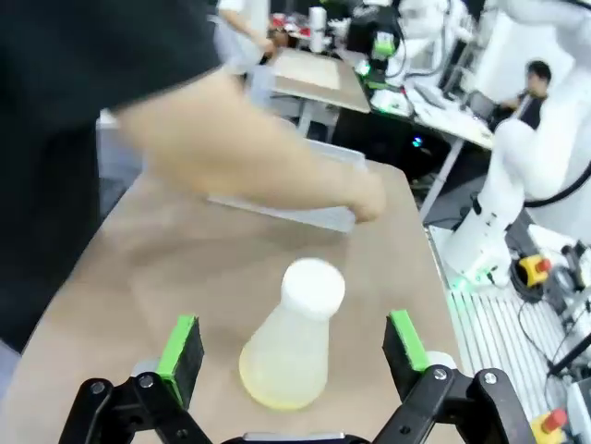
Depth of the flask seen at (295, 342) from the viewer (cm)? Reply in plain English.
Around 28.4 centimetres.
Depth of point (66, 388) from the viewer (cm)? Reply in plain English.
Around 29.0 centimetres.
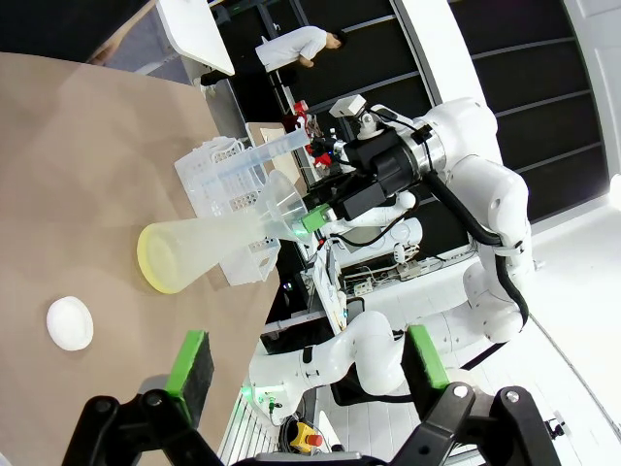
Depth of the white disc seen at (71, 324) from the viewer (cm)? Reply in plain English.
Around 27.9 centimetres.
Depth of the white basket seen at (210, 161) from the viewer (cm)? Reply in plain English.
Around 59.7 centimetres.
